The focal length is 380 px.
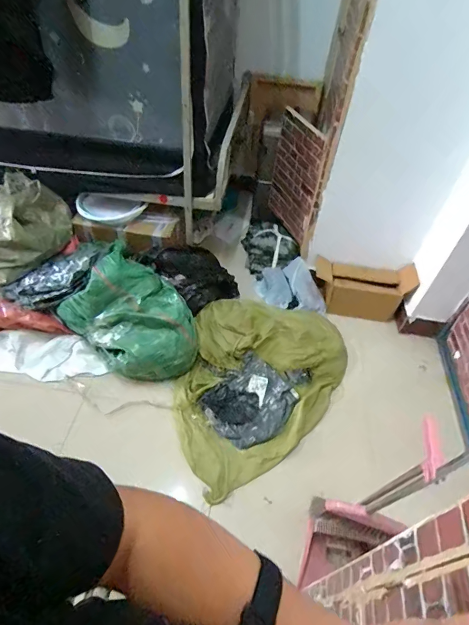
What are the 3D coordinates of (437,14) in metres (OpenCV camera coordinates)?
(0.681, -1.000, 1.262)

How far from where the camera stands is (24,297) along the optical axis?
162.7 centimetres

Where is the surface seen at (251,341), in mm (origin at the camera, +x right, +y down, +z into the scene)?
(76, 128, 1643)

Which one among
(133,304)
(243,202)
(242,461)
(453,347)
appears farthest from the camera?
(243,202)

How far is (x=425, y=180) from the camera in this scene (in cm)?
166.1

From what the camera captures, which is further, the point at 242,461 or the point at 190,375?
the point at 190,375

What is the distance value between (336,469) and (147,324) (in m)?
1.113

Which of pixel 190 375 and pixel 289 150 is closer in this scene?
pixel 190 375

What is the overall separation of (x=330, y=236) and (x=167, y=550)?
180.3cm

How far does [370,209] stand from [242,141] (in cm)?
90.4

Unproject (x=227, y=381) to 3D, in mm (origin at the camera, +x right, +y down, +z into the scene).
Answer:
(-31, 292, 1595)

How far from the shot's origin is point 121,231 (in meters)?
1.910

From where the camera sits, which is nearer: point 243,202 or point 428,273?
point 428,273

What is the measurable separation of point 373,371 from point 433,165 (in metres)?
0.981

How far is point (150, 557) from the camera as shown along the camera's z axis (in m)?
0.298

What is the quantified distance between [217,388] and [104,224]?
3.285 feet

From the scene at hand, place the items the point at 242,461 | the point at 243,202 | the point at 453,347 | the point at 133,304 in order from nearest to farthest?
the point at 242,461 < the point at 133,304 < the point at 453,347 < the point at 243,202

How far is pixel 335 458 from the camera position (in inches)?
71.45

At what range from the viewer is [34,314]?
5.448 ft

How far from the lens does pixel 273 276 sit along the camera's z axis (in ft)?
6.636

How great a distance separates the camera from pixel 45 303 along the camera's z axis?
5.374 ft

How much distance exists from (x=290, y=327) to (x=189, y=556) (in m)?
1.414

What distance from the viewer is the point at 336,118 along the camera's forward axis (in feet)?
4.737
